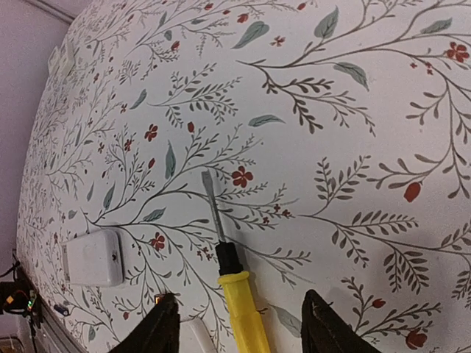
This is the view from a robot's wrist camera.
Query: Please report the up or down distance, in the wrist camera image, between the gripper's pointing line and the screwdriver at column 246, row 319. Answer in a sentence.
Result: The screwdriver at column 246, row 319 is 4.2 cm down.
Query: find the forward offset of the screwdriver at column 246, row 319 from the fingertips along the gripper's axis
Tell me briefly.
Result: The screwdriver at column 246, row 319: 1.8 cm.
